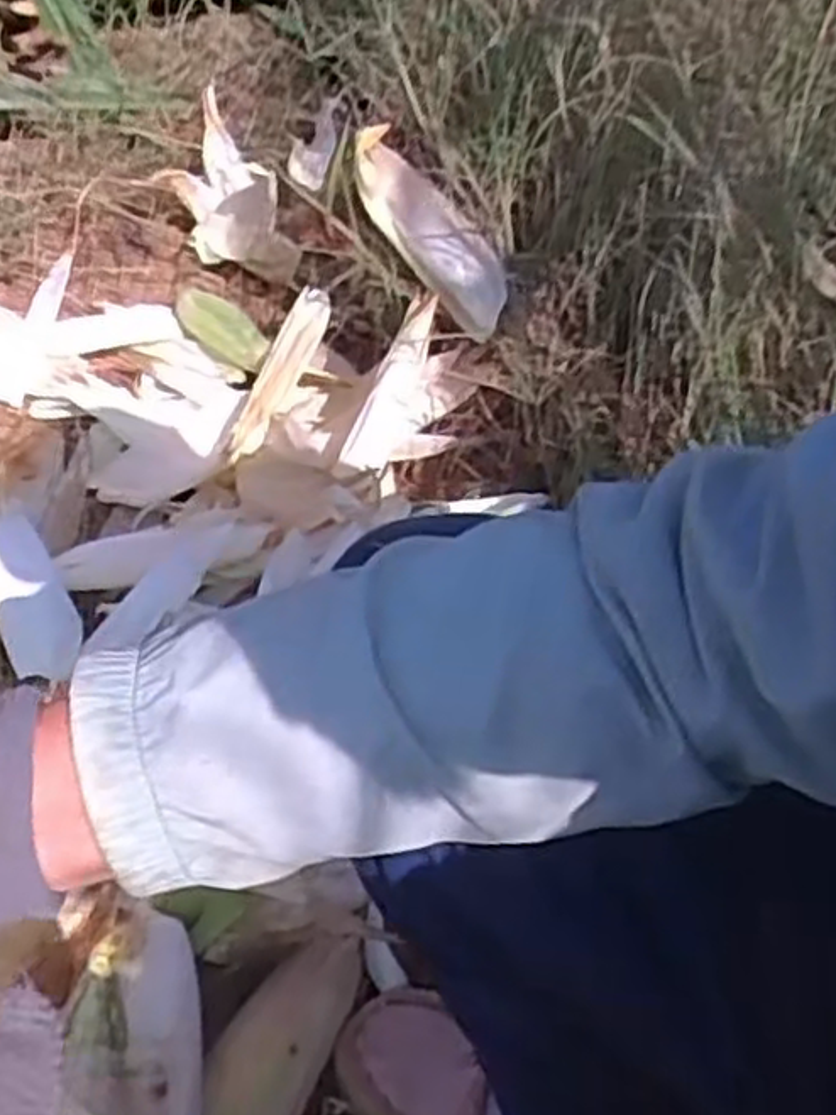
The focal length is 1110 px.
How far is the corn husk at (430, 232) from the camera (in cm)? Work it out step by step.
Endpoints: (354, 145), (501, 314)
Real span ≈ 19.1 cm
Span in pixels = sqrt((501 - 354)^2 + (314 - 145)^2) = 224 px
Distance from the camera = focal length * real span / span in pixels = 1110 * 19.1 / 224 = 94.6 cm
